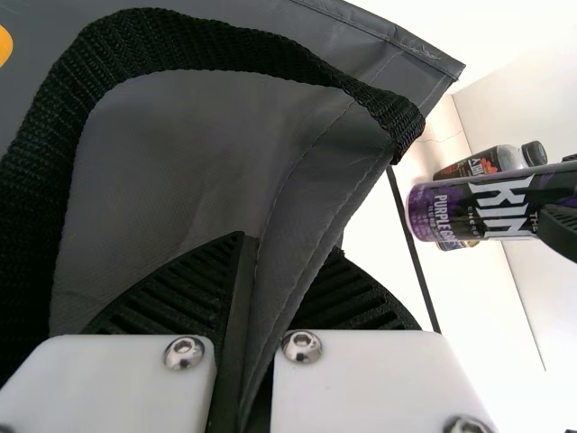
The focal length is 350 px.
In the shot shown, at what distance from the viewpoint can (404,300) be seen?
489 mm

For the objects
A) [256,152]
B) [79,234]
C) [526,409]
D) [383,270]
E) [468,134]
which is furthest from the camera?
[468,134]

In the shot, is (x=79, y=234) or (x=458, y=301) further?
(x=458, y=301)

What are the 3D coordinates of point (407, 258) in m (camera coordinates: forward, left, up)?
(0.517, -0.174, -0.070)

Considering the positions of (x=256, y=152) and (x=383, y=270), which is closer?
(x=256, y=152)

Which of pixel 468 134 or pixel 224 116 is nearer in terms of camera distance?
pixel 224 116

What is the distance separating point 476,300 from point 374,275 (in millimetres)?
251

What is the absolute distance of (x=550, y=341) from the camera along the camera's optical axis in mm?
658

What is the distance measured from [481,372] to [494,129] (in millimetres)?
454

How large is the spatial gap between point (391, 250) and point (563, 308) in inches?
15.85

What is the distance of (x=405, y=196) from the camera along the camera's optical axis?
553 millimetres

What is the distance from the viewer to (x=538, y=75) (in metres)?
0.631

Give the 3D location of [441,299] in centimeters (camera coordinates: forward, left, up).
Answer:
(53.8, -23.5, -13.5)

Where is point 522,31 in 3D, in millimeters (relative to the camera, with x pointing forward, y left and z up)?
(573, -385, 296)

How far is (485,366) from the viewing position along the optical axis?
560mm

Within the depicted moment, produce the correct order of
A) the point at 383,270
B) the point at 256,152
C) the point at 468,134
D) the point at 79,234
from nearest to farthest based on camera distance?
1. the point at 79,234
2. the point at 256,152
3. the point at 383,270
4. the point at 468,134

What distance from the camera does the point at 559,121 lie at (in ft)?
2.001

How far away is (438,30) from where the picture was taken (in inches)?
20.14

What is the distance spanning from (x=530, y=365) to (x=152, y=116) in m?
0.763

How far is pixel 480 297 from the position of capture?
603 millimetres

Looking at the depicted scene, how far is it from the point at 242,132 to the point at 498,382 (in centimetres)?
60.5

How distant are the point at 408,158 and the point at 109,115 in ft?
1.625

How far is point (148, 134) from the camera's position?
0.207 m
